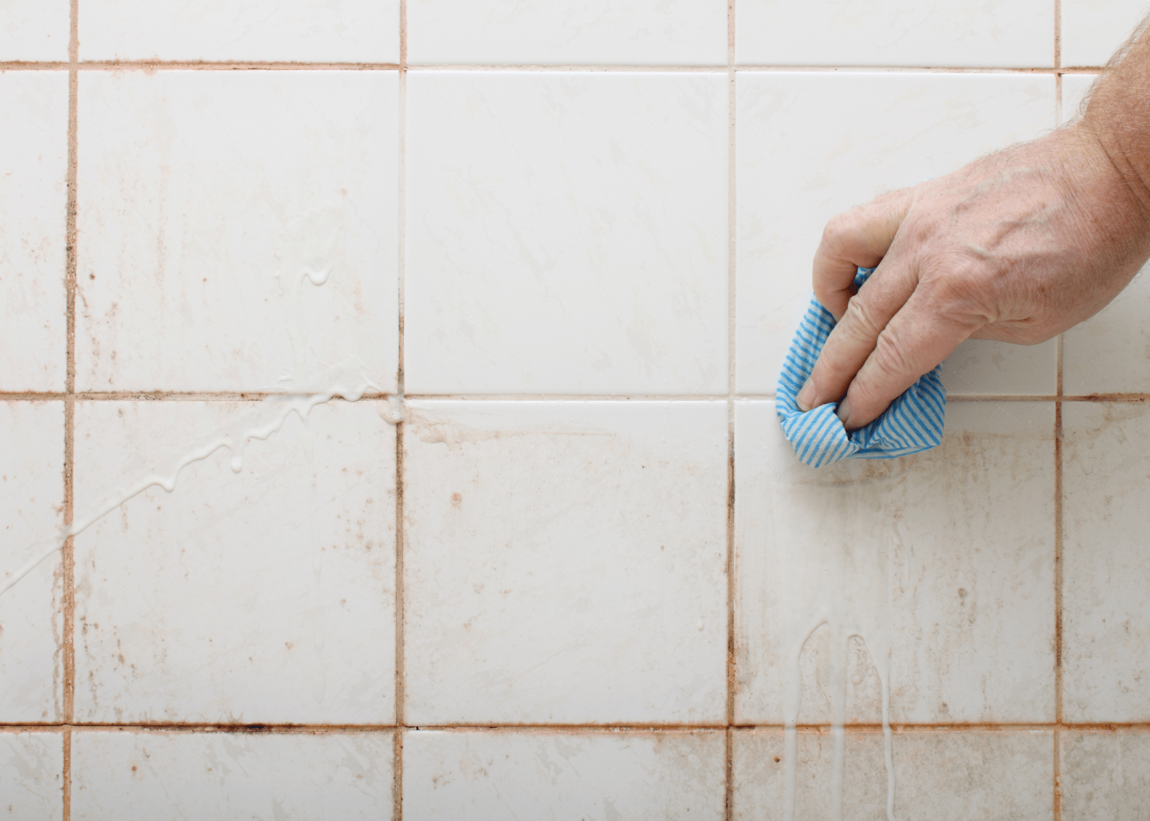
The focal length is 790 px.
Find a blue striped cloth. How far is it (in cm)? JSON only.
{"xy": [823, 422], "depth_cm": 35.1}
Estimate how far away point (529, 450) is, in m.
0.38
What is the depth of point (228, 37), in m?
0.38
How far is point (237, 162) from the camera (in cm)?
37.7
